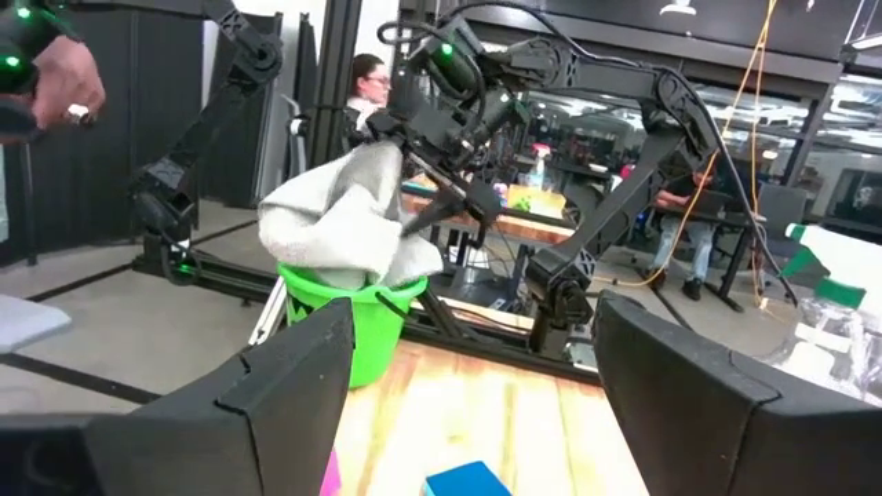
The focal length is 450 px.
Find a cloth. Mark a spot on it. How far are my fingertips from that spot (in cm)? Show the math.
Where the fingertips would meet: pixel (482, 320), depth: about 10.9 cm
Cloth: pixel (332, 214), depth: about 42.9 cm
Ahead = object depth - fingertip depth = 42.9 - 10.9 = 32.0 cm
Right of the fingertips: about -11.3 cm
Down from the fingertips: about -4.7 cm
Straight-line distance = sqrt(ahead^2 + right^2 + down^2) = sqrt(32.0^2 + (-11.3)^2 + (-4.7)^2) = 34.3 cm
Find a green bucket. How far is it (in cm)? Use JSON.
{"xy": [378, 323], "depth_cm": 46.4}
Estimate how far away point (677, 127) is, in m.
0.575
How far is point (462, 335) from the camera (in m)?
0.641
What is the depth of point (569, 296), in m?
0.589
